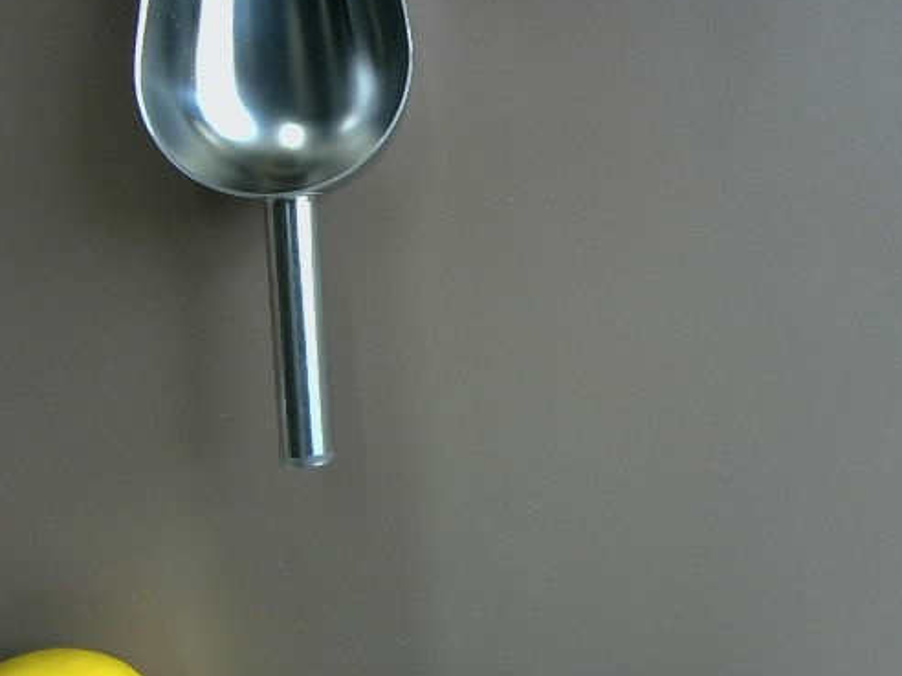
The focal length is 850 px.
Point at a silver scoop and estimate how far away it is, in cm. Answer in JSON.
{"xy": [272, 44], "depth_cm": 30.9}
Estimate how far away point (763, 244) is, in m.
0.341
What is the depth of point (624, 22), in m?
0.330
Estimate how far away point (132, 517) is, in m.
0.355
